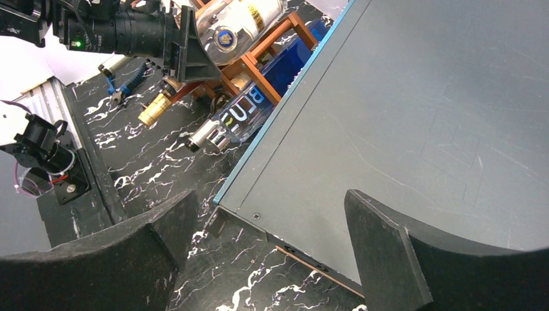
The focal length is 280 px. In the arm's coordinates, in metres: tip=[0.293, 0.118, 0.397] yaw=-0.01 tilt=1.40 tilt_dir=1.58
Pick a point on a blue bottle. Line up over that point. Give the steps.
Blue bottle: pixel (249, 107)
Where the gripper would land: (279, 226)
Gap right in the image ~ -0.066 m
Gap up in the image ~ 0.286 m
Image right, in the arm's axes = (cos(yaw), sin(yaw)) = (cos(-0.01), sin(-0.01)) = (1.000, -0.010)
Image up, in the arm's axes = (-sin(yaw), cos(yaw)) = (0.010, 1.000)
Move = gap right * image right + gap up * image up = -0.066 * (1.000, -0.010) + 0.286 * (0.010, 1.000) = (-0.063, 0.287) m
Goal = tip + move = (0.293, 0.118) + (-0.063, 0.287) = (0.230, 0.405) m
Distance to move = sqrt((-0.063)**2 + 0.287**2) = 0.294 m
Lined up already (within 0.02 m)? 0.294 >= 0.02, so no
